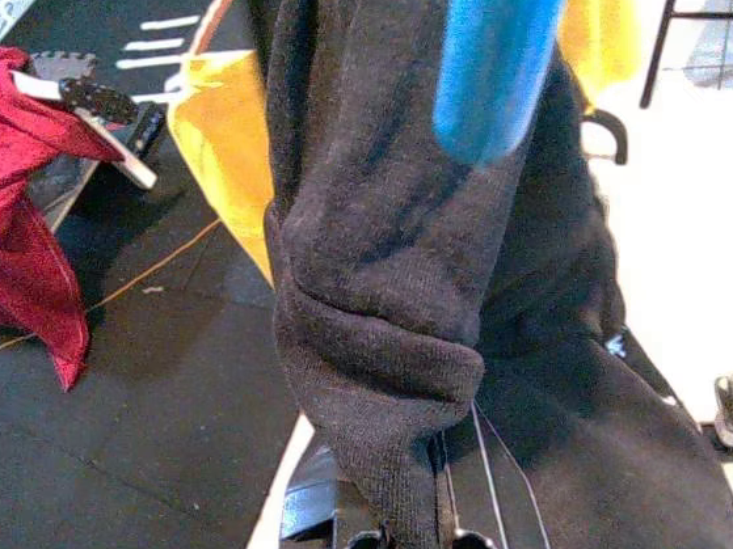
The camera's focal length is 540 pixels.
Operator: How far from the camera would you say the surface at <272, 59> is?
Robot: Approx. 8.6cm
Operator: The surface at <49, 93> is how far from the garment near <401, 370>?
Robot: Approx. 121.4cm
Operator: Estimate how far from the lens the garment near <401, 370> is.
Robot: Approx. 6.9cm
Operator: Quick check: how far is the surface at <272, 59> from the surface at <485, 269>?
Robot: Approx. 4.9cm
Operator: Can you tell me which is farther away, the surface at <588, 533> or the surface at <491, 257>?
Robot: The surface at <588, 533>
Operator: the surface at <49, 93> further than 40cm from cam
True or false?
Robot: True
